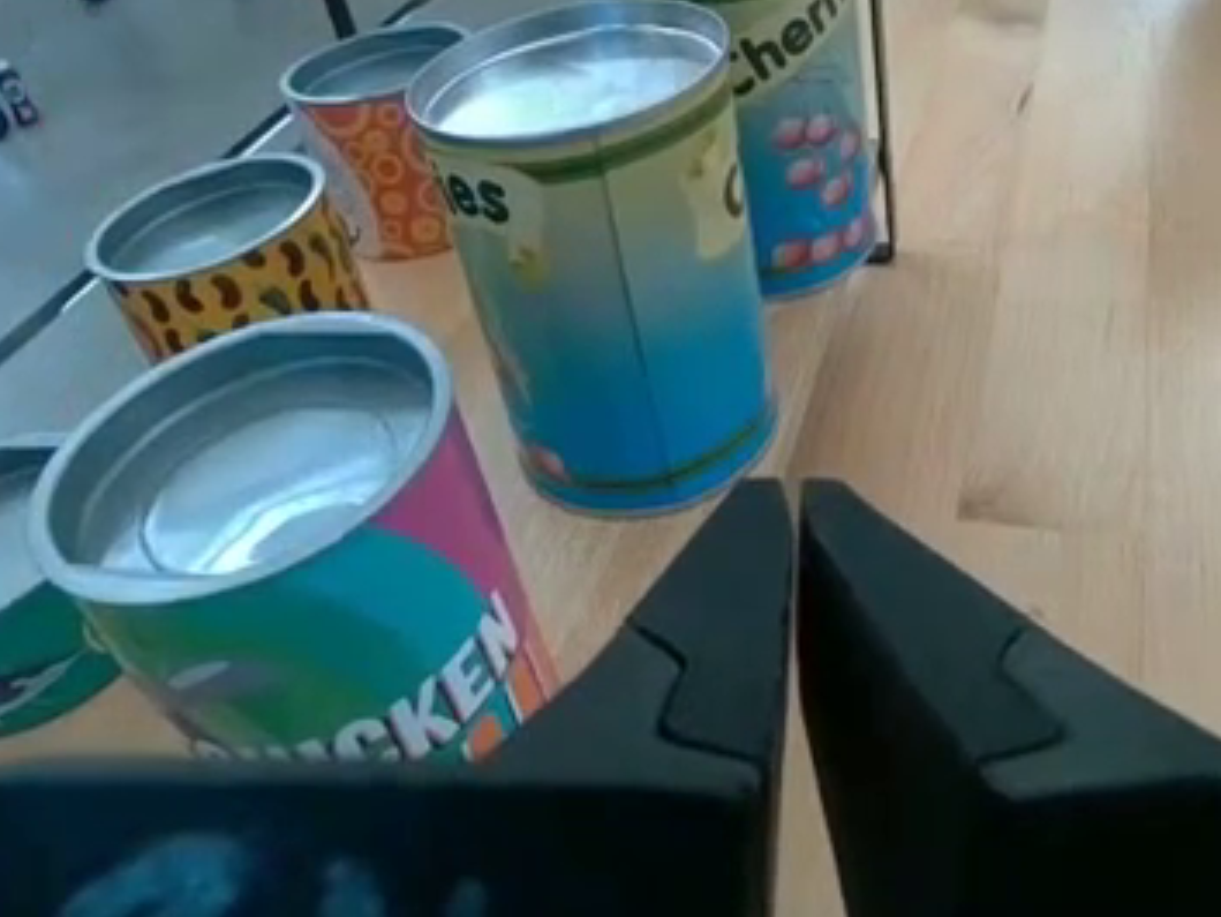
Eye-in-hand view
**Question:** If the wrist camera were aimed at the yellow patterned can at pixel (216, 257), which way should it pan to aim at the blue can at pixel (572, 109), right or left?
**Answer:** right

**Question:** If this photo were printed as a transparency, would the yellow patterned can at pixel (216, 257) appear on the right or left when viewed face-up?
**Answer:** left

